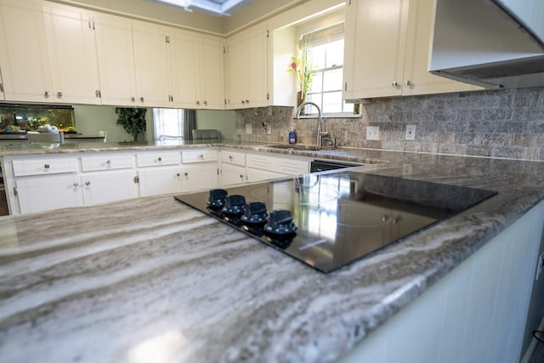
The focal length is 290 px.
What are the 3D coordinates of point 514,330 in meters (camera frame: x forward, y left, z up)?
(1.10, -0.92, -0.56)

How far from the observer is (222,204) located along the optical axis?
697 millimetres

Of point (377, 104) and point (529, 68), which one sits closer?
point (529, 68)

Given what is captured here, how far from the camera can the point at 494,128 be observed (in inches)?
73.3

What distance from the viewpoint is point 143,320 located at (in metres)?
0.31

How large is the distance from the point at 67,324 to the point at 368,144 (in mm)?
2540

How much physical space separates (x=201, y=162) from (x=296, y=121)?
3.86ft

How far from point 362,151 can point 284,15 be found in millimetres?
1669

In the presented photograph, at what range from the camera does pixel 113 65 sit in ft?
10.2

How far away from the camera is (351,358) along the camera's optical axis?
370 millimetres

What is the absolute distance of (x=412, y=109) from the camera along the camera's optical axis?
2227 millimetres

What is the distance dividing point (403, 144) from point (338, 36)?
132 centimetres

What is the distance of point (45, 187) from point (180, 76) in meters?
1.90

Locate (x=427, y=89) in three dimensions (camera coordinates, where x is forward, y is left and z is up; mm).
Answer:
(1916, -1022, 602)

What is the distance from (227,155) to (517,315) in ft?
9.16

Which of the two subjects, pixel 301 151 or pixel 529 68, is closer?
pixel 529 68

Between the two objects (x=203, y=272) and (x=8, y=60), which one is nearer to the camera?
(x=203, y=272)

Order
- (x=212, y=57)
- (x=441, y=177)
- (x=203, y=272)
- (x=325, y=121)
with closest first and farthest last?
(x=203, y=272)
(x=441, y=177)
(x=325, y=121)
(x=212, y=57)

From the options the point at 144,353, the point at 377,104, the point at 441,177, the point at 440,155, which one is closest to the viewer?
the point at 144,353

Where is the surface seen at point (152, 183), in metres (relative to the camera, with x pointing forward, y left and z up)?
(3.04, 1.24, -0.02)

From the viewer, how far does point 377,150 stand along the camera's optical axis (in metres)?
2.47

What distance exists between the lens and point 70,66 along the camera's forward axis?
2900 mm

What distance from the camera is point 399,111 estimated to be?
2316 mm
